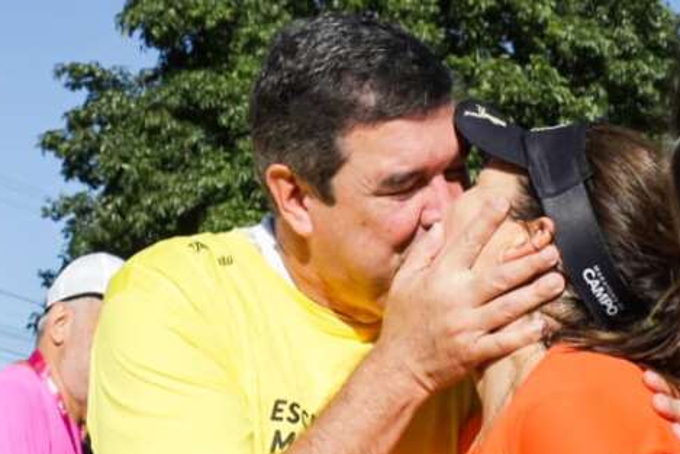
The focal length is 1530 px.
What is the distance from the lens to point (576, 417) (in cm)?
255

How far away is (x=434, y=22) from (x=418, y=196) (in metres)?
20.4

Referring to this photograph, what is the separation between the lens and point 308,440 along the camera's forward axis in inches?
123

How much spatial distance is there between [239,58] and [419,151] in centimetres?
2109

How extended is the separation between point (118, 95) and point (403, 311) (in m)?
24.3

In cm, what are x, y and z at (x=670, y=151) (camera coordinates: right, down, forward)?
(44, -10, 204)

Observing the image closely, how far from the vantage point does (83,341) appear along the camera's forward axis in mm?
6251

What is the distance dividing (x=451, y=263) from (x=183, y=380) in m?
0.63

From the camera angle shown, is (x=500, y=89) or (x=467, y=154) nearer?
(x=467, y=154)

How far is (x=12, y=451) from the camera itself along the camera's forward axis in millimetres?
5493

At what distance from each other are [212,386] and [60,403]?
2.81 metres

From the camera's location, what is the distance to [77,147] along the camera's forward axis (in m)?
27.2

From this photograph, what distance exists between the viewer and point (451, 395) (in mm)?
3614

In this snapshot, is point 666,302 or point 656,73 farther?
point 656,73

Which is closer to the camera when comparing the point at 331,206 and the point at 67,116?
the point at 331,206

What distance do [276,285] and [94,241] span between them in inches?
880

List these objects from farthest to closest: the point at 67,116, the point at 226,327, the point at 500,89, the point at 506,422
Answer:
the point at 67,116
the point at 500,89
the point at 226,327
the point at 506,422

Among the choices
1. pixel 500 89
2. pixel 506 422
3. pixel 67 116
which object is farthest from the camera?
pixel 67 116

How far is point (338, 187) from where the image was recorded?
12.2 ft

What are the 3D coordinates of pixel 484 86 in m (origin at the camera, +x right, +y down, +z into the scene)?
(2.07, -2.01, 21.73)

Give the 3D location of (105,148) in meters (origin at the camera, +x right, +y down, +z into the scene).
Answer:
(-3.97, -1.32, 25.84)

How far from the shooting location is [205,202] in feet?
75.8

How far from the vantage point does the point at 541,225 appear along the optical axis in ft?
10.1
